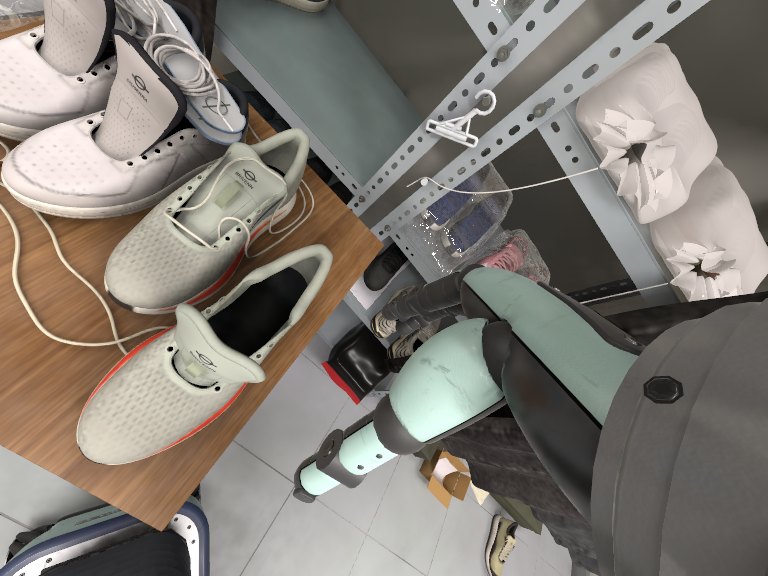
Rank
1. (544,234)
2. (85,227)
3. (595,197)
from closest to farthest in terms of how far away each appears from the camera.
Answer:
(85,227) < (595,197) < (544,234)

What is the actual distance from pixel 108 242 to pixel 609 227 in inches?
26.72

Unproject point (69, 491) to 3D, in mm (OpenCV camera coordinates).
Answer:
(-884, 572, 814)

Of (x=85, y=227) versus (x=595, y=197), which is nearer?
(x=85, y=227)

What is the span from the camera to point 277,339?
1.062ft

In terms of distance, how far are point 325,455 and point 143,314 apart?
0.368 m

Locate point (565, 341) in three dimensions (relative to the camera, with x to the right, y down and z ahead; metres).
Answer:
(0.038, 0.011, 0.060)

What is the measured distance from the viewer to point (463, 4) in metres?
0.364

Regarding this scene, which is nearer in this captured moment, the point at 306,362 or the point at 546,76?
the point at 546,76

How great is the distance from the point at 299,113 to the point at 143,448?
60.0 centimetres

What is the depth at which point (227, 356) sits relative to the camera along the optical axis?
0.689 feet

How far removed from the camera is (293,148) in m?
0.419

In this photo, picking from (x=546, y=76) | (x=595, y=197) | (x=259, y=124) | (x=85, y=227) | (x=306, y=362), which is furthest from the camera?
(x=306, y=362)

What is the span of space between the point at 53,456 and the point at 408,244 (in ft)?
1.988

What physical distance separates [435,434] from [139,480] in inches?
15.40

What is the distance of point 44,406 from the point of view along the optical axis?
0.935 feet

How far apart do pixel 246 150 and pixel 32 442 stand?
14.34 inches

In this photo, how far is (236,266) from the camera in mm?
404

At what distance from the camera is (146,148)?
12.88 inches

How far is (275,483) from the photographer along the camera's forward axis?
3.601 ft

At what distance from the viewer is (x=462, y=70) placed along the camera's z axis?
2.530ft

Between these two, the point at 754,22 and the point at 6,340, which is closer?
the point at 6,340

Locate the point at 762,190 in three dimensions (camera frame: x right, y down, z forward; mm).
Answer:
(858, -221, 657)
